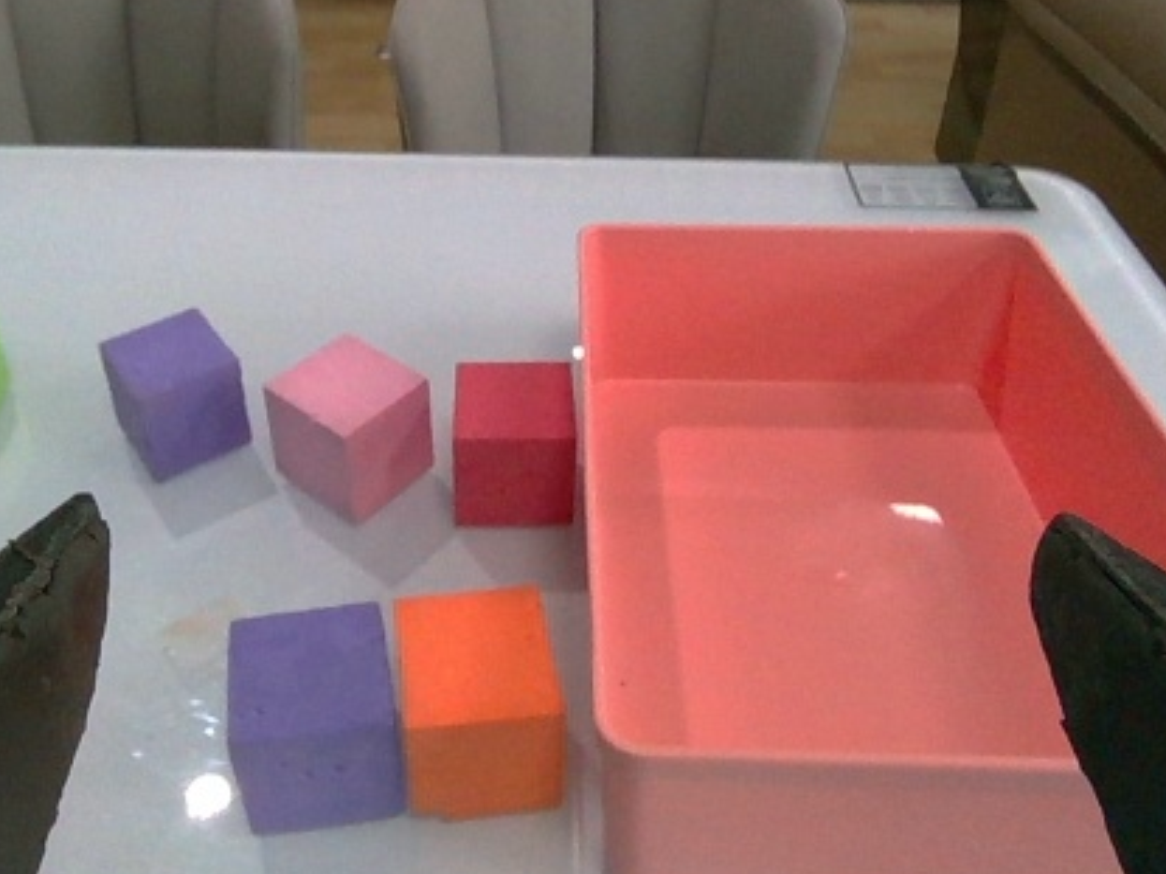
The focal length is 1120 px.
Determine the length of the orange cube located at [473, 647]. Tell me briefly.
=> 84mm, roughly.
